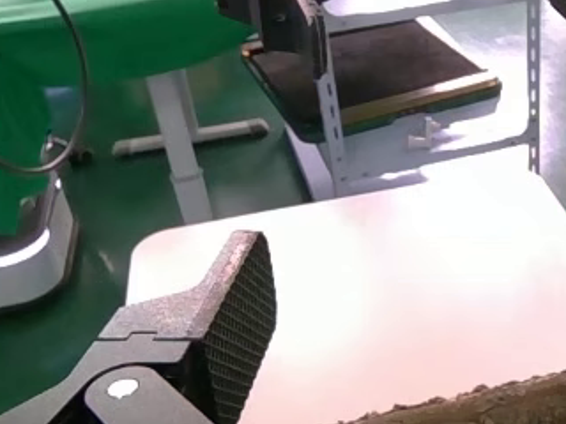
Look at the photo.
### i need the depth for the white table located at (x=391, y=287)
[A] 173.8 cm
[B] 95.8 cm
B

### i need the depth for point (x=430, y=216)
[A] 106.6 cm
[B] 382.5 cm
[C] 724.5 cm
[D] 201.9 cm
A

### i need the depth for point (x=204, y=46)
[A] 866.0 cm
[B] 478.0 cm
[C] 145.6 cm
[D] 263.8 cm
C

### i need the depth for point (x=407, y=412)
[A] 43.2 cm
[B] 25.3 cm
A

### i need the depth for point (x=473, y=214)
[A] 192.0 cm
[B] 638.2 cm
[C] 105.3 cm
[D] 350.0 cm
C

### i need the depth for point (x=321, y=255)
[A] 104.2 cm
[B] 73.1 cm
A

